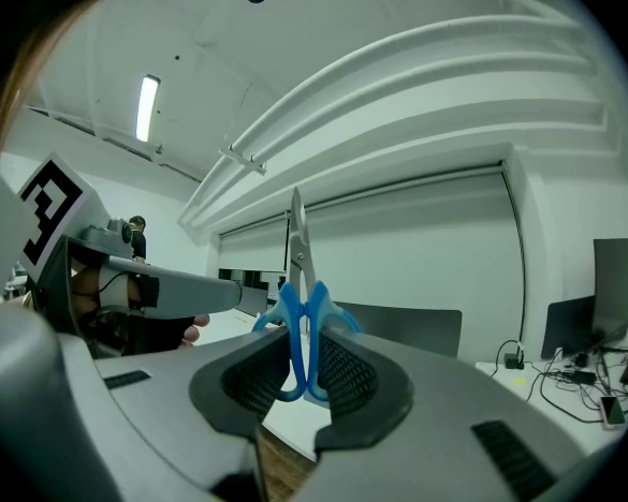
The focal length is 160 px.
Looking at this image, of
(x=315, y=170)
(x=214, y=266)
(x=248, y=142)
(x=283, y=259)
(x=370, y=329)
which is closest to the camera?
(x=370, y=329)

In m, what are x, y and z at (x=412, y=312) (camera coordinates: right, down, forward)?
(0.446, 0.278, 0.641)

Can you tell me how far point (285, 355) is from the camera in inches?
3.89

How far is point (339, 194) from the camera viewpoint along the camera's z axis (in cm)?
128.3

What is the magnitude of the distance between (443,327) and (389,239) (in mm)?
626

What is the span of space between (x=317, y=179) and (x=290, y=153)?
1.330 ft

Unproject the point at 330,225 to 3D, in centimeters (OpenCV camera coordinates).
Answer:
(13.5, -21.1, 133.5)

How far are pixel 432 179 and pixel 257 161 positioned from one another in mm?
1311

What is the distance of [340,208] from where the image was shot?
1.301 metres

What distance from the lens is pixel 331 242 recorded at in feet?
4.273

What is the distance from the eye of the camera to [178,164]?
2.639 m

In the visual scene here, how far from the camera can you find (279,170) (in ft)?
4.506

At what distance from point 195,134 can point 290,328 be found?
3.424 meters

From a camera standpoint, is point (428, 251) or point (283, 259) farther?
point (283, 259)

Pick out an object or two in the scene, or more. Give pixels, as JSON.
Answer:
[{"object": "scissors", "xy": [302, 340]}]

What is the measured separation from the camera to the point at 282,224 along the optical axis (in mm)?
1711

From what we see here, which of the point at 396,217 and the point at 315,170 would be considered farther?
the point at 315,170

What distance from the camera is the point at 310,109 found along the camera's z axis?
1.331 m
